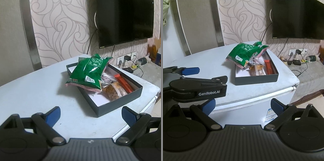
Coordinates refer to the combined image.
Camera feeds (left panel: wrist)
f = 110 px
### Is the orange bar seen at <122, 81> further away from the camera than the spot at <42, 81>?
no

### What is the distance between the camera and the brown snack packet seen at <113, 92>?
It's 32.5 centimeters away.

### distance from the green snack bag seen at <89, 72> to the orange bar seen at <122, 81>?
Straight line: 13.6 centimeters.

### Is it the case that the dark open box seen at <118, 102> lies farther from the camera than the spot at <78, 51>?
no

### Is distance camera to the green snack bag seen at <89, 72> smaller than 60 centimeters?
yes

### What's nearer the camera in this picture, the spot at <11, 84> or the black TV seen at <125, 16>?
The spot at <11, 84> sits closer.

